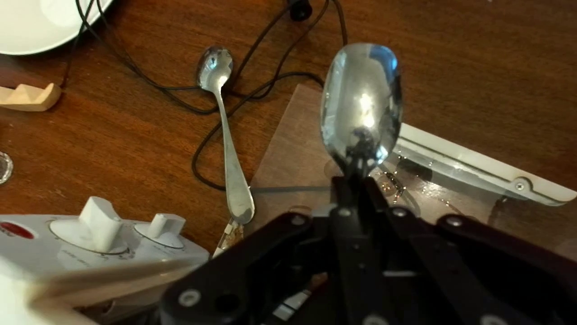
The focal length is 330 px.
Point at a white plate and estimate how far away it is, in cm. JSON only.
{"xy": [41, 23], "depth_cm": 37.9}
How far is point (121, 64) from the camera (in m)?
0.370
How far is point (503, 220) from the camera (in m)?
0.288
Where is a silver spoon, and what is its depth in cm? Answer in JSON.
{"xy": [361, 105], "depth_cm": 15.2}
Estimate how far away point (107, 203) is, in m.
0.193
